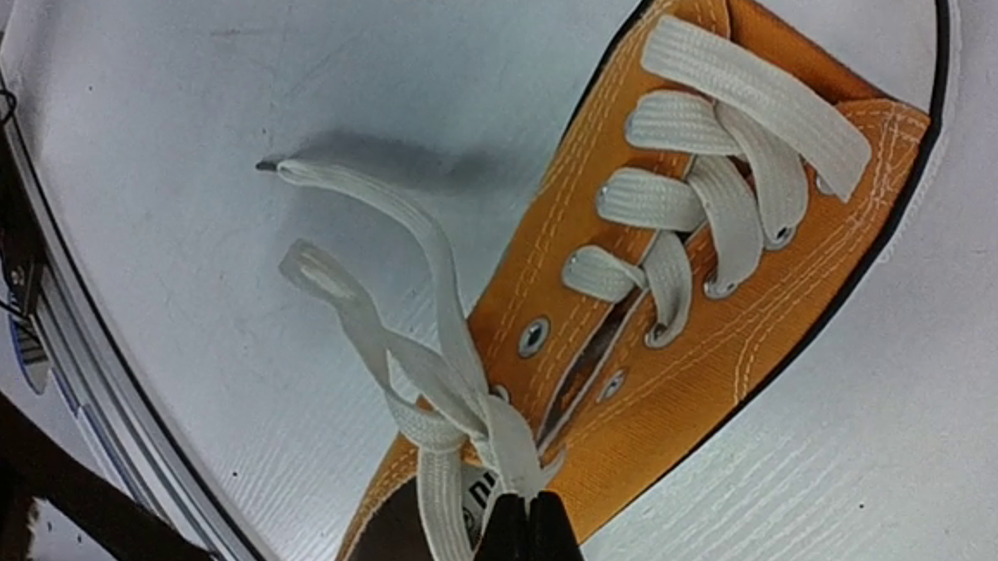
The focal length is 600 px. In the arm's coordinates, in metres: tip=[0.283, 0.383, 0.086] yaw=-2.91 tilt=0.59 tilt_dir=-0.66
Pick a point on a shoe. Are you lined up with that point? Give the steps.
Shoe: pixel (734, 176)
Where the gripper would land: (611, 428)
Offset right in the image ≈ 0.027 m
Offset up in the image ≈ 0.057 m
Image right, in the arm's axes = (cos(yaw), sin(yaw)) = (cos(-2.91), sin(-2.91)) = (-0.973, -0.230)
Image up, in the arm's axes = (-sin(yaw), cos(yaw)) = (0.230, -0.973)
Move = offset right × image right + offset up × image up = 0.027 × (-0.973, -0.230) + 0.057 × (0.230, -0.973) = (-0.013, -0.062) m
New position = tip + move = (0.283, 0.383) + (-0.013, -0.062) = (0.270, 0.321) m
Length of the move = √((-0.013)² + (-0.062)²) = 0.063 m
Lined up (within 0.02 m)? 0.063 ≥ 0.02, so no
